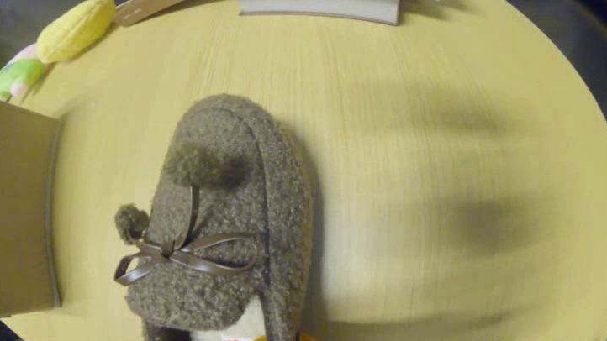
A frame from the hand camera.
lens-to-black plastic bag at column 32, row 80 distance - no black plastic bag in view
real distance the surface at column 89, row 336 to the wooden table at column 418, row 170 - 14 inches
farther from viewpoint the surface at column 105, row 251 vs the surface at column 472, row 219 - the surface at column 105, row 251
the surface at column 471, row 254 z-depth - 6 inches
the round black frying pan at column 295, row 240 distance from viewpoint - no round black frying pan in view
